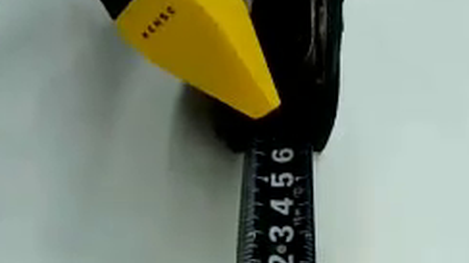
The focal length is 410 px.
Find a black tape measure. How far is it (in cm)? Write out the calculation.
Location: (275, 208)
Endpoints: (241, 235), (314, 235)
Apparent size = 314 - 241 = 73 px
Actual size ≈ 2.2 cm
Distance from the camera = focal length · actual size / apparent size = 410 · 2.2 / 73 = 12.4 cm
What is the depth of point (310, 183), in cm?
12.9
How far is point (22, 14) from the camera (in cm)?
23.3
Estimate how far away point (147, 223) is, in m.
0.147
